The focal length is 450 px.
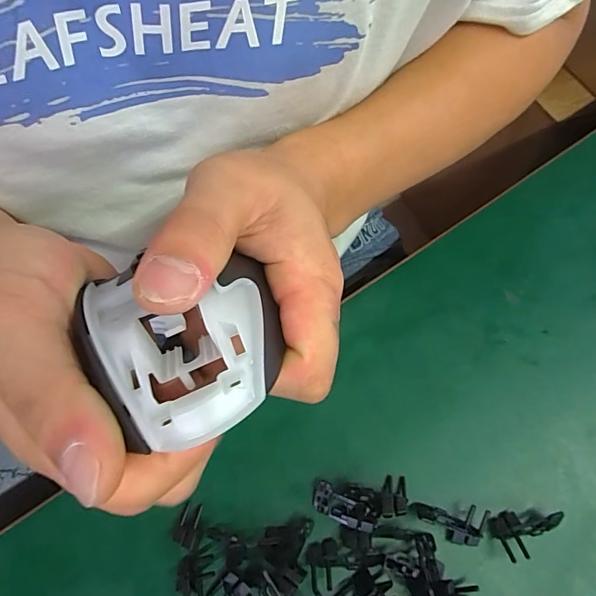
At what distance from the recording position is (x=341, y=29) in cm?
20.1

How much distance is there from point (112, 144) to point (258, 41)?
0.299 feet

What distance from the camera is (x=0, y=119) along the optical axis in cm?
19.7

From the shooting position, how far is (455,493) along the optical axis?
29.7 cm

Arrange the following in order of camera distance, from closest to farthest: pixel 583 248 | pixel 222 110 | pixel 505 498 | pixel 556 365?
pixel 222 110 → pixel 505 498 → pixel 556 365 → pixel 583 248

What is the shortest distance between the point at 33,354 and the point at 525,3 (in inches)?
11.97

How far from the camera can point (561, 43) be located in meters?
0.29

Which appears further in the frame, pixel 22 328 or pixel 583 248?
pixel 583 248

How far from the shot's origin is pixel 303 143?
23.0 cm

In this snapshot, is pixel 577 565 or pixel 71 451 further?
pixel 577 565

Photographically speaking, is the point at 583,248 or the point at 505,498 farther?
the point at 583,248

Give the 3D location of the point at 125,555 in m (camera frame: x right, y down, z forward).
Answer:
(-0.109, 0.164, 0.283)

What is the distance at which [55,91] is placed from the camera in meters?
0.20

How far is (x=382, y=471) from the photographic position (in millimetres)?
304

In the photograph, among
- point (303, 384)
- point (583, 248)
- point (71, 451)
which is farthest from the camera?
point (583, 248)

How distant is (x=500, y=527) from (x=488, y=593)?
39 mm

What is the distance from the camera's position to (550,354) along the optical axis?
0.34 metres

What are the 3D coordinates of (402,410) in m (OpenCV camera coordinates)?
(0.075, 0.081, 0.321)

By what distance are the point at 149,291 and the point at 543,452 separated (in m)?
0.30

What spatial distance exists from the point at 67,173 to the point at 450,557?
0.32 metres

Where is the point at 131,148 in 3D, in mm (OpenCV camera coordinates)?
(-88, -79, 235)

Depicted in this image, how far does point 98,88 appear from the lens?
0.20 metres

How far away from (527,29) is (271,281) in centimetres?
23.6
